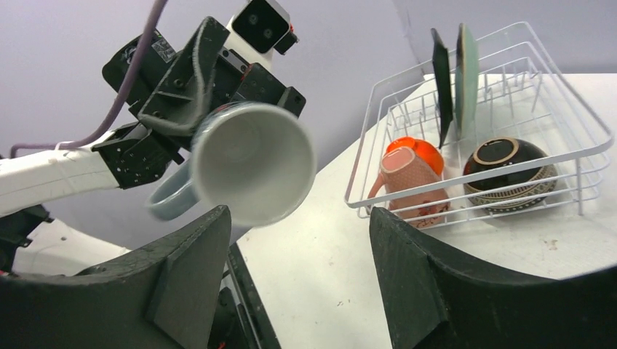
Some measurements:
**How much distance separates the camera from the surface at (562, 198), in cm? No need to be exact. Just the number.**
41

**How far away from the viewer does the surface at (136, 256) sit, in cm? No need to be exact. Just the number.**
9

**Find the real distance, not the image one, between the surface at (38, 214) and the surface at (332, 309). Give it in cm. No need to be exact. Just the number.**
43

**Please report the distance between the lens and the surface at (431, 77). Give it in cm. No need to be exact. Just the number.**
88

